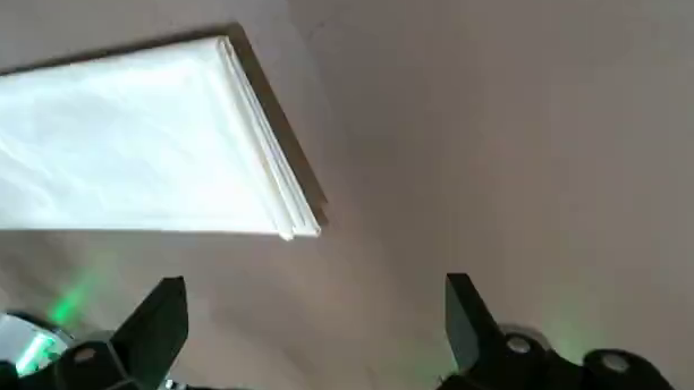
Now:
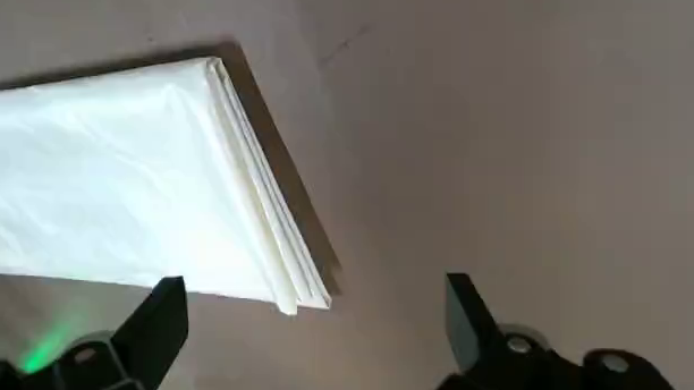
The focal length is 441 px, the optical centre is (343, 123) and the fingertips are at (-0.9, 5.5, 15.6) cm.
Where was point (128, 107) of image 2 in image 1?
[152, 78]
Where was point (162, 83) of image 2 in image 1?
[182, 58]
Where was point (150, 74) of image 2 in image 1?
[170, 51]
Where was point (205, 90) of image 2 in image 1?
[218, 63]
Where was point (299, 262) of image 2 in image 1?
[295, 198]
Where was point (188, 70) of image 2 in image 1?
[203, 47]
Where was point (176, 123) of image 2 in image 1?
[193, 91]
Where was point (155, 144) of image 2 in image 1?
[175, 109]
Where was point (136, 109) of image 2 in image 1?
[158, 81]
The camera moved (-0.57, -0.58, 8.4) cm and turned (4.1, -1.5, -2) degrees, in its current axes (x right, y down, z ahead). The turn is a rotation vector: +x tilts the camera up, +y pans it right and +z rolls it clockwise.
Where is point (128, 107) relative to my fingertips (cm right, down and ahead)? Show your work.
Match in image 1: (152, 78)
Lens distortion: small
With the camera's turn undone = (152, 78) rotated by (-4.1, 1.5, 2) degrees = (168, 104)
Parallax in x = 168 - 128 = 40 px
Pixels from centre = 168 - 343 = -175 px
Depth = (focal length × move right - pixels from centre × move ahead) / parallax = (441 × (-0.57) - (-175) × 8.4) / 40 = (-251.37 - (-1470)) / 40 = 1218.63 / 40 = 30.5 cm
Right of the camera = (x - centre x) × depth / focal length = (128 - 343) × 30.5 / 441 = -14.9 cm
Down from the camera = (y - centre y) × depth / focal length = (107 - 123) × 30.5 / 441 = -1.1 cm
Offset = (right, down, depth) - fingertips = (-14.9, -1.1, 30.5) - (-0.9, 5.5, 15.6) = (-14.0, -6.6, 14.9) cm
Between the fingers? no
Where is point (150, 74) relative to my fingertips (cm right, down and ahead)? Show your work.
Match in image 1: (170, 51)
Lens distortion: small
With the camera's turn undone = (170, 51) rotated by (-4.1, 1.5, 2) degrees = (187, 78)
Parallax in x = 187 - 150 = 37 px
Pixels from centre = 187 - 343 = -156 px
Depth = (focal length × move right - pixels from centre × move ahead) / parallax = (441 × (-0.57) - (-156) × 8.4) / 37 = (-251.37 - (-1310.4)) / 37 = 1059.03 / 37 = 28.6 cm
Right of the camera ≈ -12.7 cm
Down from the camera ≈ -3.2 cm
Offset = (right, down, depth) - fingertips = (-12.7, -3.2, 28.6) - (-0.9, 5.5, 15.6) = (-11.8, -8.7, 13.0) cm
Between the fingers? no
